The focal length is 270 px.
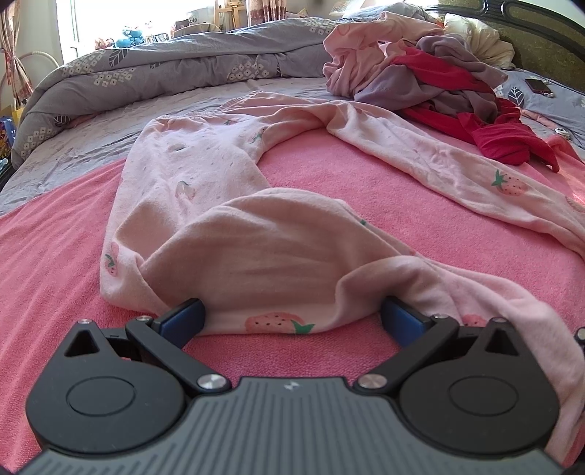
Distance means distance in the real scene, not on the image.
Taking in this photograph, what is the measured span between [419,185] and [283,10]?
2.260 metres

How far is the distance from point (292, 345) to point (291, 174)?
177 millimetres

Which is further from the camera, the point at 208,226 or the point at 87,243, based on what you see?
the point at 87,243

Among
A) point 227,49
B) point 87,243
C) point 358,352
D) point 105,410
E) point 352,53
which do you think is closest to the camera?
point 105,410

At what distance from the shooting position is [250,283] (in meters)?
0.135

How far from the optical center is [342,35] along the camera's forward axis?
0.434 metres

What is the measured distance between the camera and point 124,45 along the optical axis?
182.3cm

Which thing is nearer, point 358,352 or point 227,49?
point 358,352

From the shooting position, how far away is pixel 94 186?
10.82 inches

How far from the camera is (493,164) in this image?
0.207 metres

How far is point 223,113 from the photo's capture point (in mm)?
440

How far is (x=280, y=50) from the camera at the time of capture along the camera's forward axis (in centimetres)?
76.7

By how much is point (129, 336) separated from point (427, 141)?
1.026ft

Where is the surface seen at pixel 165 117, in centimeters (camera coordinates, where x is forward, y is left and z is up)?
(42.2, 23.4, 21.5)

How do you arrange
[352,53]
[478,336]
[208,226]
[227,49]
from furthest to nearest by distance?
[227,49]
[352,53]
[208,226]
[478,336]

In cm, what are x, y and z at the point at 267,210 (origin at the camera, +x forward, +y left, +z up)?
(14.3, 1.4, 1.3)

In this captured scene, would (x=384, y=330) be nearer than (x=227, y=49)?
Yes

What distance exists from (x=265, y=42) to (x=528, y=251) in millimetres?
935

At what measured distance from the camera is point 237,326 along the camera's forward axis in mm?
129

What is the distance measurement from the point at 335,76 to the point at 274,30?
451 mm

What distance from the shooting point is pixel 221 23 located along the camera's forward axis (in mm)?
1725

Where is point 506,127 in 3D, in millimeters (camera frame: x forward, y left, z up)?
(306, -332, 169)
